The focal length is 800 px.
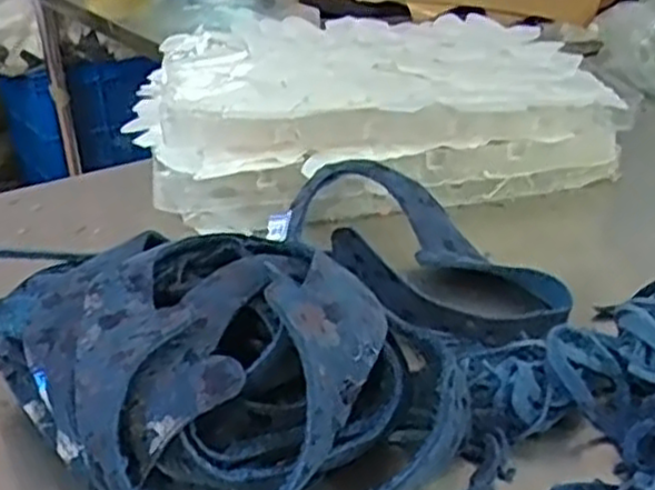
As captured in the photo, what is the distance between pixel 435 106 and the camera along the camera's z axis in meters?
0.74

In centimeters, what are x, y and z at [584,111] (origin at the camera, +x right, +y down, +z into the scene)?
(26.0, -13.5, 80.7)

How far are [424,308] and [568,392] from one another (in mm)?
134

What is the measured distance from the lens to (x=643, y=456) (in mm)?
447

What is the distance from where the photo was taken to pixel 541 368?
0.49 metres

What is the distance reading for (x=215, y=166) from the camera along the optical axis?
0.73 metres

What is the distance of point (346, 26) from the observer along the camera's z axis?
1.05m

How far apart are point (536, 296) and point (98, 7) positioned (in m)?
1.61

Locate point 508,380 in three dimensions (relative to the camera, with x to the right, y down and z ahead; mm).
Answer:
(109, 82, 481)

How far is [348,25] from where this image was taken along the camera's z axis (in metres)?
1.05

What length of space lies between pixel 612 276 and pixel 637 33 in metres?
0.52

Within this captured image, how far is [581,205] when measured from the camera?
0.82 m

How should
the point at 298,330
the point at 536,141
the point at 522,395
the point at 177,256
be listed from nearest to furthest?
the point at 298,330 → the point at 522,395 → the point at 177,256 → the point at 536,141

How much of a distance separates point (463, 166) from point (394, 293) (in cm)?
23.5

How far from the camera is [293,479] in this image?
379 millimetres

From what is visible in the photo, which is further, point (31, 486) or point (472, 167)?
point (472, 167)

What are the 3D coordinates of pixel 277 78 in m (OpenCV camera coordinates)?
(-0.052, -0.174, 0.831)

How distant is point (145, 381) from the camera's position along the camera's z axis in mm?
406

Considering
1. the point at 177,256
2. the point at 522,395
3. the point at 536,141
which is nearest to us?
the point at 522,395

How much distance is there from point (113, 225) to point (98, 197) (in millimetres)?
50

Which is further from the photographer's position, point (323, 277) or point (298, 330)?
point (323, 277)

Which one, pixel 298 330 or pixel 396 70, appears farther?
pixel 396 70

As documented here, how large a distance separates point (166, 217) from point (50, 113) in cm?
204.2
